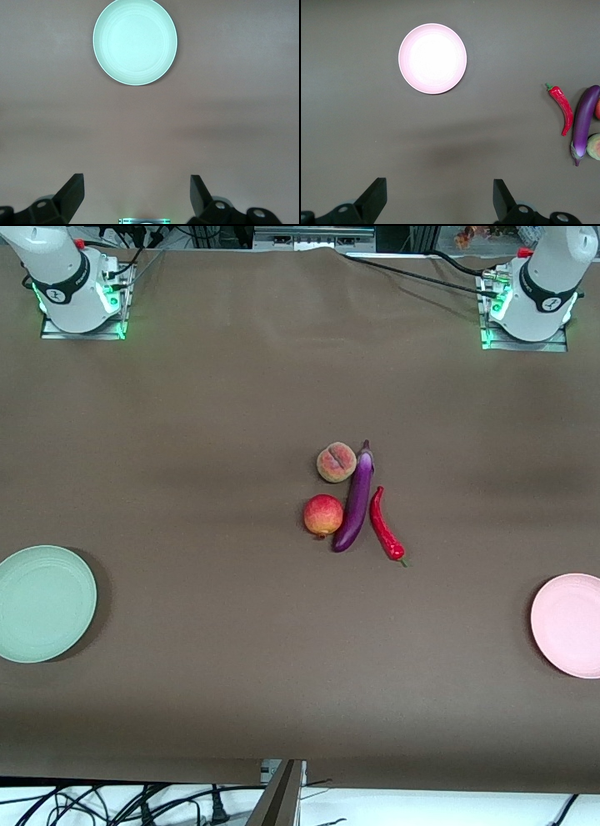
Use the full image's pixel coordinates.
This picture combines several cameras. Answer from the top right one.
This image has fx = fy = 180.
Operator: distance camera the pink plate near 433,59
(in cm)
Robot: about 53.4 centimeters
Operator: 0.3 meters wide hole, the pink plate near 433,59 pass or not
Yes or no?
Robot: yes
